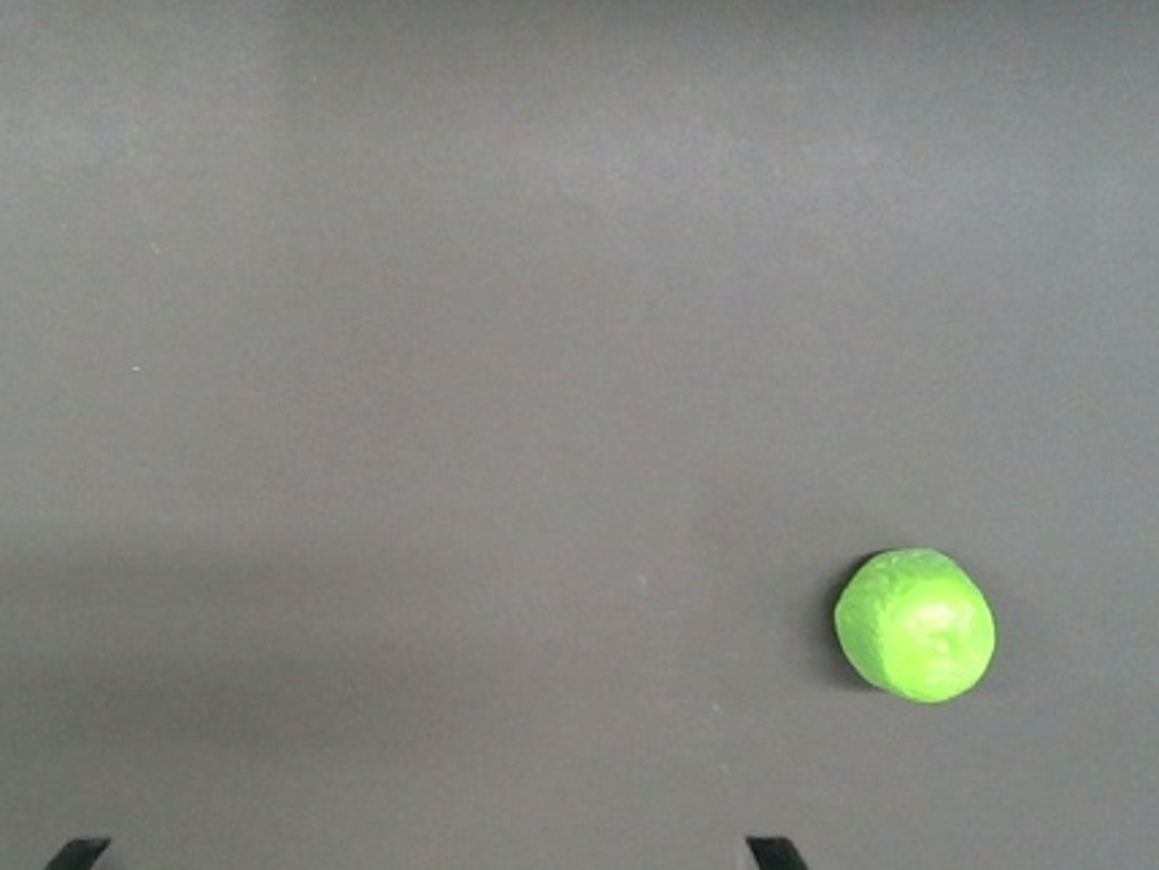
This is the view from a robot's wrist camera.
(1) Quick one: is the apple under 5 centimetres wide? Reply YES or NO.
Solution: NO
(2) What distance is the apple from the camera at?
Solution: approx. 50.7 centimetres
